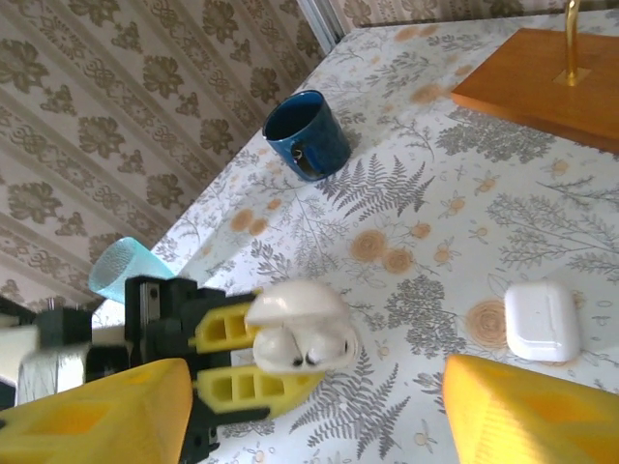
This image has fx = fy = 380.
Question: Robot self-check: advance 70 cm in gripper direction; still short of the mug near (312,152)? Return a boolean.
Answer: false

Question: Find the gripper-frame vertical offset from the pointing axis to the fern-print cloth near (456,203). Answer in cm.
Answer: down 6.3 cm

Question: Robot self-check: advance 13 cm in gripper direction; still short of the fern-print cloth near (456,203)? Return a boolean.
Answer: true

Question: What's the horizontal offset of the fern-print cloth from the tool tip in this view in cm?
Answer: right 14.7 cm

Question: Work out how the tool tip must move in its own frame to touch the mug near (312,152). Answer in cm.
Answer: right 0.3 cm / down 3.5 cm / forward 38.8 cm

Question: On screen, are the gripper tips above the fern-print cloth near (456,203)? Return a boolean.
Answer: false

